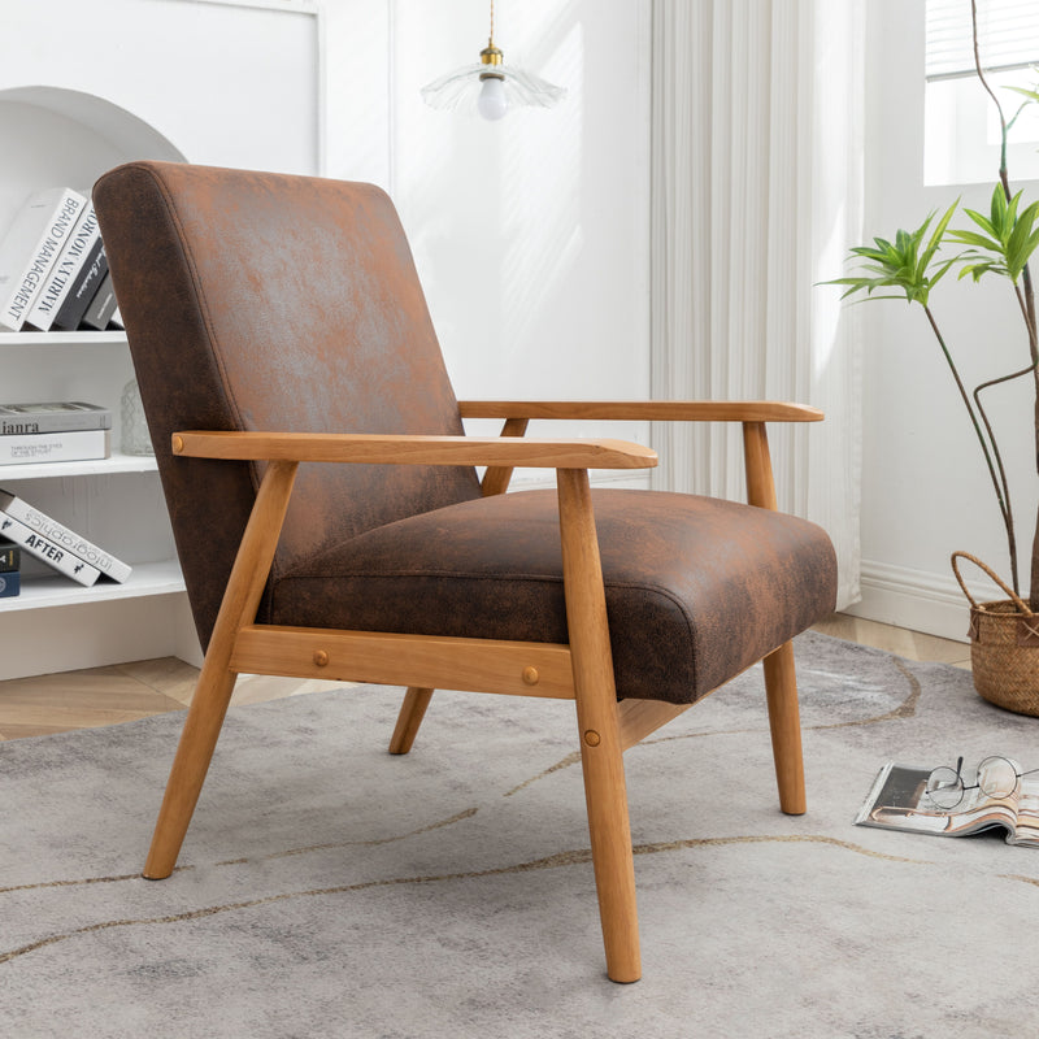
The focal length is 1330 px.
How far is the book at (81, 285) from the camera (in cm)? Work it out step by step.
Edges: (100, 239), (56, 331)
Real size ≈ 19.9 cm
Size in the image = √((100 − 56)² + (331 − 239)²) = 102 px
Distance from the camera = focal length × real size ÷ size in the image = 1330 × 19.9 ÷ 102 = 259.5 cm
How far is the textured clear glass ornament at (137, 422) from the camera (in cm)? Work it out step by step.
Edges: (131, 378), (148, 456)
Real size ≈ 16.6 cm
Size in the image = √((148 − 131)² + (456 − 378)²) = 80 px
Distance from the camera = focal length × real size ÷ size in the image = 1330 × 16.6 ÷ 80 = 276.0 cm
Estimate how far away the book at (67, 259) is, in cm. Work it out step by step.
Edges: (91, 201), (27, 324)
Real size ≈ 26.8 cm
Size in the image = √((91 − 27)² + (324 − 201)²) = 139 px
Distance from the camera = focal length × real size ÷ size in the image = 1330 × 26.8 ÷ 139 = 256.4 cm
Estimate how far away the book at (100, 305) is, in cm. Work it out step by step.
Edges: (109, 274), (81, 330)
Real size ≈ 12.3 cm
Size in the image = √((109 − 81)² + (330 − 274)²) = 63 px
Distance from the camera = focal length × real size ÷ size in the image = 1330 × 12.3 ÷ 63 = 259.7 cm
